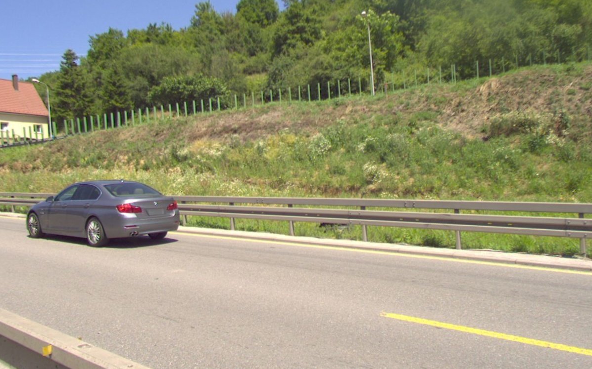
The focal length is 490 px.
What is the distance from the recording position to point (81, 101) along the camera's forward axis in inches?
2608

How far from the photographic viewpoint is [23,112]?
65.0m

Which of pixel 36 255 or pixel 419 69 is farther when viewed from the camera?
pixel 419 69

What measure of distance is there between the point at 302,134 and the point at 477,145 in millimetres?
8195

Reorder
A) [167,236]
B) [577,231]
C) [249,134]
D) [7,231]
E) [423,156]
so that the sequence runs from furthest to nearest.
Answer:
[249,134]
[423,156]
[7,231]
[167,236]
[577,231]

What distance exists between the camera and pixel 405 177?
63.6 feet

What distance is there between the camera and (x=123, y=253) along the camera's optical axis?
9.58 metres

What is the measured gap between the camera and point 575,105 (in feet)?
66.5

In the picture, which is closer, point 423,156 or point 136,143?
point 423,156

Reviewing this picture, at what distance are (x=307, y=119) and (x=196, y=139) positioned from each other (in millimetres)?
6881

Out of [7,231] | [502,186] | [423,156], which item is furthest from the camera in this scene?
[423,156]

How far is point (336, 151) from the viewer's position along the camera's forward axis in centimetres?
2283

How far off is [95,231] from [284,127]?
1730 centimetres

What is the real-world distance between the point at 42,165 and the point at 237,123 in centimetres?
1623

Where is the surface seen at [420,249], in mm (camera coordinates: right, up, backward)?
(2278, -1171, -9359)

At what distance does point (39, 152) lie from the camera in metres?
35.9

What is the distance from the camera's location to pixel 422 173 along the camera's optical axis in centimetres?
1934

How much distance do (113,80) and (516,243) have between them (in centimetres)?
5935

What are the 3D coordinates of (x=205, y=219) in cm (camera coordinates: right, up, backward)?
(-188, -69, -1008)

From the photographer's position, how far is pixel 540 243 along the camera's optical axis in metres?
10.8

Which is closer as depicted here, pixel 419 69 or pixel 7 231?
pixel 7 231

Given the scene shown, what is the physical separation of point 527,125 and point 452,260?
44.2ft

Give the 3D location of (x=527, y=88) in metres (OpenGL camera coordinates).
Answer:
(9.78, 3.99, -21.91)
